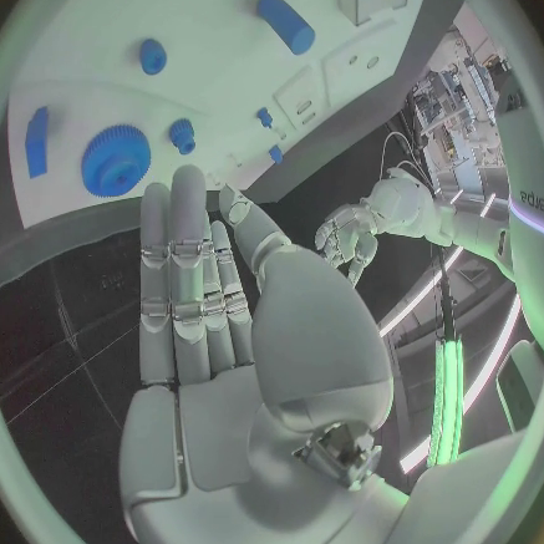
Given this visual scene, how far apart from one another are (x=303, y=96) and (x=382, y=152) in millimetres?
661

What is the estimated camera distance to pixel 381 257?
1081 millimetres

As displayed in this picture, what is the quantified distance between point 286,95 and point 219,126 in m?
0.083

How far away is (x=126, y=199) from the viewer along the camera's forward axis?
141mm

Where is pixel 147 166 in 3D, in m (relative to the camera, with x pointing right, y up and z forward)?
(-0.111, 0.075, 0.112)

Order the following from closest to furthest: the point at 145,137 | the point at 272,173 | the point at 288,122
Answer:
the point at 145,137 < the point at 288,122 < the point at 272,173

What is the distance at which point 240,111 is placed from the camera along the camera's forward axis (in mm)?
148

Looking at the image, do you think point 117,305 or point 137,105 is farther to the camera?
point 117,305

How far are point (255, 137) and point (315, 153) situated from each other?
0.308 metres

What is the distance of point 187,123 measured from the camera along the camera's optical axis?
11.5 cm

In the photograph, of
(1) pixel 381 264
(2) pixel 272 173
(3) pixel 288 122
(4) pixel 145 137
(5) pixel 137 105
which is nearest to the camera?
(5) pixel 137 105

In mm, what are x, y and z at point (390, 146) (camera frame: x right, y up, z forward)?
(533, 441, 556)

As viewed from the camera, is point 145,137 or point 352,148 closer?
point 145,137

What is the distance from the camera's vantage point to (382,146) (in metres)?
0.568

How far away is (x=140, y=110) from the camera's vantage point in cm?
7.5

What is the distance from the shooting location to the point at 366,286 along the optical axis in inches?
44.84

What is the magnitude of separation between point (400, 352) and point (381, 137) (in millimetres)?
3045

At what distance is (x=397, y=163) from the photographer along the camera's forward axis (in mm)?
569

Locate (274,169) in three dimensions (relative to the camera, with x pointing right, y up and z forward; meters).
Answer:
(0.007, 0.204, 0.388)

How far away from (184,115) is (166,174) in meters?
0.072

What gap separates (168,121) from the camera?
0.335 ft

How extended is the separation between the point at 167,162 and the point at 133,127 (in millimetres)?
62

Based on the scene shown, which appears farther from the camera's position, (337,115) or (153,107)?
(337,115)
